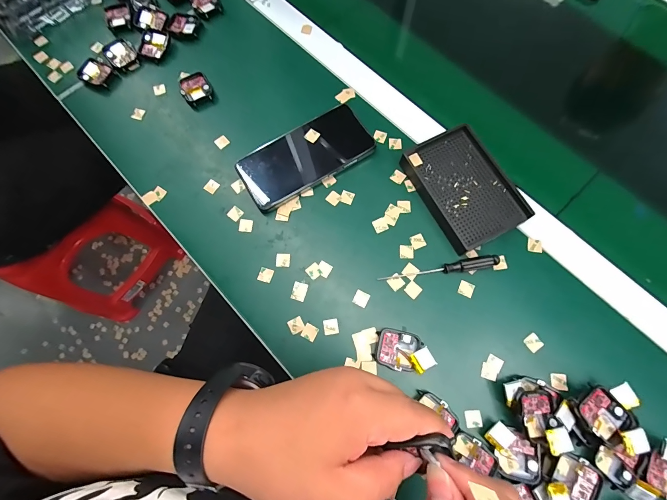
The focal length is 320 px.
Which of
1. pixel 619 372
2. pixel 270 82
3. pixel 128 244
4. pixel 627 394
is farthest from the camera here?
pixel 128 244

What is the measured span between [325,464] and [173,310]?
1.062 meters

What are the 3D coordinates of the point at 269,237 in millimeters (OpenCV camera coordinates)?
(-76, -15, 373)

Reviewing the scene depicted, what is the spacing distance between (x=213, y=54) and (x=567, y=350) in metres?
0.576

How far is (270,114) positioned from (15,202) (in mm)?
497

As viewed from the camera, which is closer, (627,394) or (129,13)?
(627,394)

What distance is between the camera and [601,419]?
0.952ft

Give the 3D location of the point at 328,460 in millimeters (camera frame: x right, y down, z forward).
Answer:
(-3, 117, 175)

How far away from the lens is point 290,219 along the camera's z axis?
14.83 inches

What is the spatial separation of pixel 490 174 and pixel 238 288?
1.047 feet

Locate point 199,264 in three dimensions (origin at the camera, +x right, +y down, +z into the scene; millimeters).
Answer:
(-154, 16, 362)

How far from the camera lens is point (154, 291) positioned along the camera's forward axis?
1088mm

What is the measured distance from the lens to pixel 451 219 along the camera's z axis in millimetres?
357

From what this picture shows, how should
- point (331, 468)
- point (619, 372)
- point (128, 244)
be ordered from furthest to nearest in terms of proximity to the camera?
point (128, 244)
point (619, 372)
point (331, 468)

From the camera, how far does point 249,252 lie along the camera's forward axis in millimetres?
368

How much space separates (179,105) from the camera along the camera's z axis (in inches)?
16.84

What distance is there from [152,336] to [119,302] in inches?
6.32

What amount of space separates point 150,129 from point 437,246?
1.324ft

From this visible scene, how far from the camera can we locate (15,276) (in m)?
0.672

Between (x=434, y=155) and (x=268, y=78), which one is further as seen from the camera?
(x=268, y=78)

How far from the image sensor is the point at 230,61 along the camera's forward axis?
1.471 ft

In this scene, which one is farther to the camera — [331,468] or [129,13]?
[129,13]

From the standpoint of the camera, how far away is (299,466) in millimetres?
172
